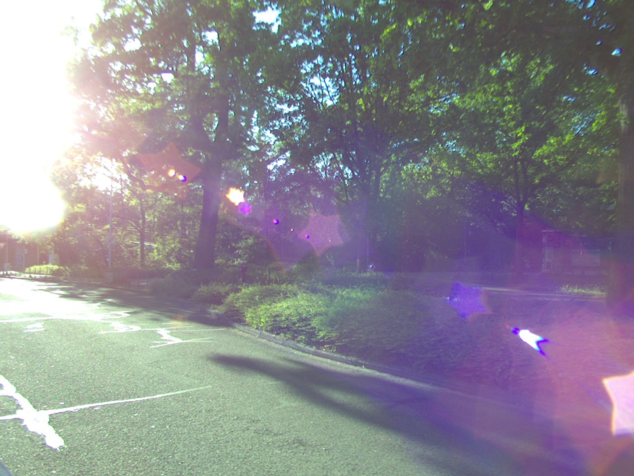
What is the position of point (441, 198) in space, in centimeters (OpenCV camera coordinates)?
(879, -270, 3033)

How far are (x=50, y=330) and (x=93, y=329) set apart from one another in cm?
98

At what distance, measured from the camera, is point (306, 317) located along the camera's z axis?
838 cm

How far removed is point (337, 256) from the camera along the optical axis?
3648cm

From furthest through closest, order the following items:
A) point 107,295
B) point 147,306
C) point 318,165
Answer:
point 107,295 > point 147,306 > point 318,165

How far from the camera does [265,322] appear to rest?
9364 millimetres

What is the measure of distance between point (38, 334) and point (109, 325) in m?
1.80

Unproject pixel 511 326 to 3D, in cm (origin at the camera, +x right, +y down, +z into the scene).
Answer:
(273, 120, 597)

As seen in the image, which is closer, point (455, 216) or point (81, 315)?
point (81, 315)

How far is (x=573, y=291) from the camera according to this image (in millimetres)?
14608

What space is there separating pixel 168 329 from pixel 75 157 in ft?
59.1

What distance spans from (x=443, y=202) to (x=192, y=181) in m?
16.2

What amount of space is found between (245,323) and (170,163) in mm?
13289

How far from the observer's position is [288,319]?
8.58 m

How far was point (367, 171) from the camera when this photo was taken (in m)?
17.6

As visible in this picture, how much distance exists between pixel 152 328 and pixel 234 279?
474 inches

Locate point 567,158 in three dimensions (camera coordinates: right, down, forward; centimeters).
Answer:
(942, -290, 1605)

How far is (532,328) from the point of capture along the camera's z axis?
591 cm

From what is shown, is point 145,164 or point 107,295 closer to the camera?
point 145,164

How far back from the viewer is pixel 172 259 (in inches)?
1362

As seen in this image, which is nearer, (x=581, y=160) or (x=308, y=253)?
(x=581, y=160)

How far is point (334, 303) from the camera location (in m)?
9.21

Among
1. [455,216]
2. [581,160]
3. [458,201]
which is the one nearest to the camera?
[581,160]
